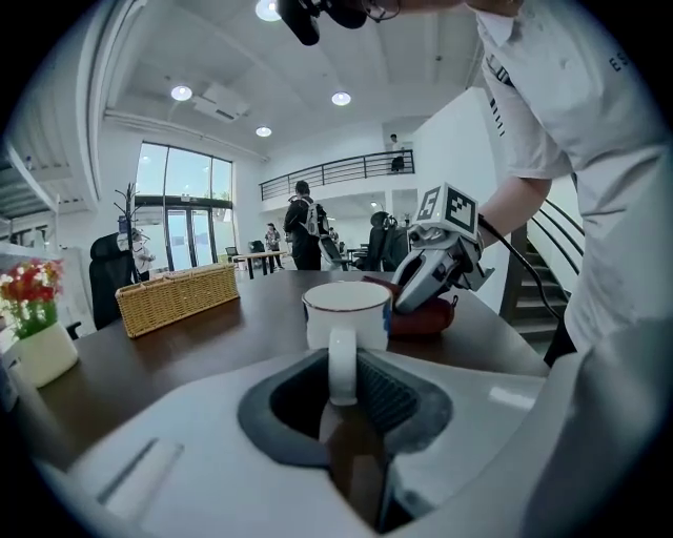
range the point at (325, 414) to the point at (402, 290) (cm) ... 16.5
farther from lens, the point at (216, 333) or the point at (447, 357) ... point at (216, 333)
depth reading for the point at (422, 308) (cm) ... 19.2
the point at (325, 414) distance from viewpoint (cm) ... 10.7
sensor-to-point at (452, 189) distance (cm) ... 16.5
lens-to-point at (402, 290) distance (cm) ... 19.9
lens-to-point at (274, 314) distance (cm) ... 30.6
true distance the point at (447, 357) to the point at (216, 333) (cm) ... 35.5
